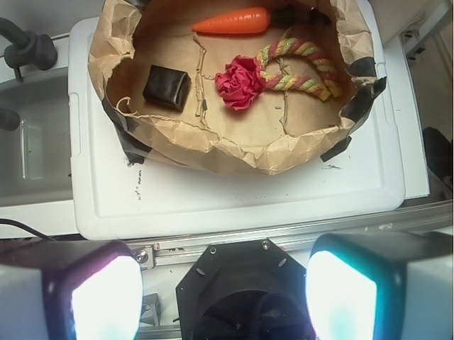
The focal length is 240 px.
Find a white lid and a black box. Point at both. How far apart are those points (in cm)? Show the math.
White lid: pixel (234, 199), depth ~ 28.1 cm
Black box: pixel (168, 88), depth ~ 26.7 cm
Offset across the image ~ 15.0 cm
Depth offset = 28.1 - 26.7 = 1.4 cm
Total distance = sqrt(offset across the image**2 + depth offset**2) = sqrt(15.0**2 + 1.4**2) = 15.1 cm
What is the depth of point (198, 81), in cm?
28.8
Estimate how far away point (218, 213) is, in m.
0.28
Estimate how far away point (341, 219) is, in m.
0.28
